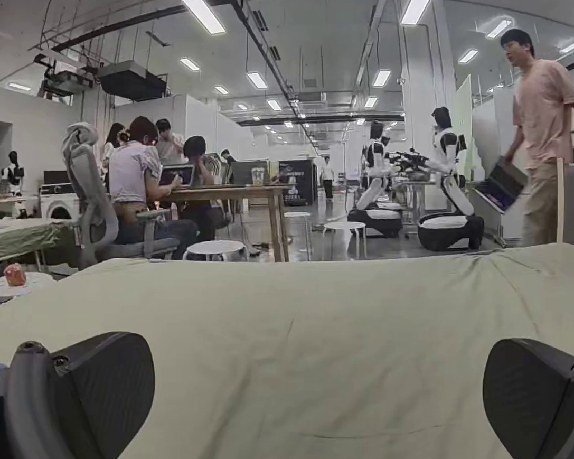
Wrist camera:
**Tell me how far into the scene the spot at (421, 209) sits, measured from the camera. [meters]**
3.75 metres

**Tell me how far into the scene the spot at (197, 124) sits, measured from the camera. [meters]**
6.53 metres

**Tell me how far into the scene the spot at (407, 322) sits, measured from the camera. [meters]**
0.56 metres

